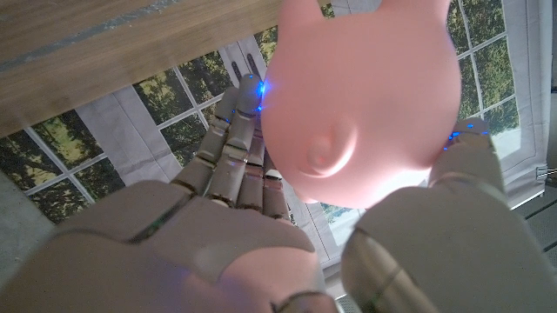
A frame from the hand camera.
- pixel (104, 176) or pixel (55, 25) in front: Pixel (55, 25)
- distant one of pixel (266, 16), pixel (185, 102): Pixel (185, 102)
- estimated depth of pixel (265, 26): 0.485 metres
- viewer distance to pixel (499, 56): 0.642 metres
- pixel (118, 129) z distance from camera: 0.494 metres
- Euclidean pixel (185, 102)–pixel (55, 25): 0.303 metres
